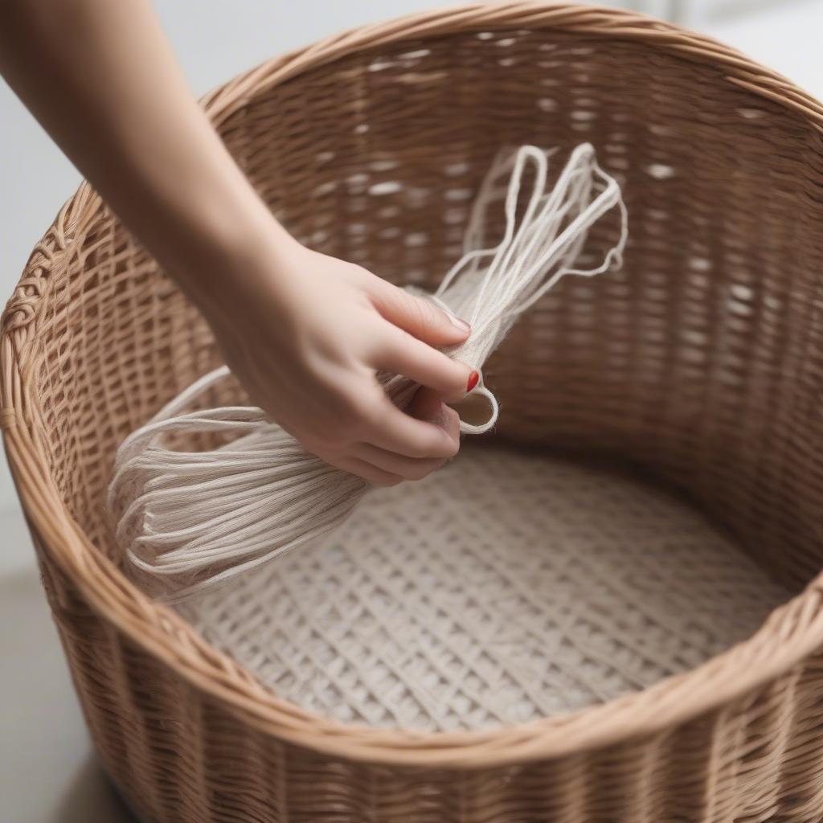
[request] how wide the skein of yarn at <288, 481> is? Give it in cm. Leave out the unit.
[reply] 9.0
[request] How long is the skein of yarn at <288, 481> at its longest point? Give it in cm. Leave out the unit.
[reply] 30.0
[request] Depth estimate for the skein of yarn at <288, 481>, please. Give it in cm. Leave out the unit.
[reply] 83.7
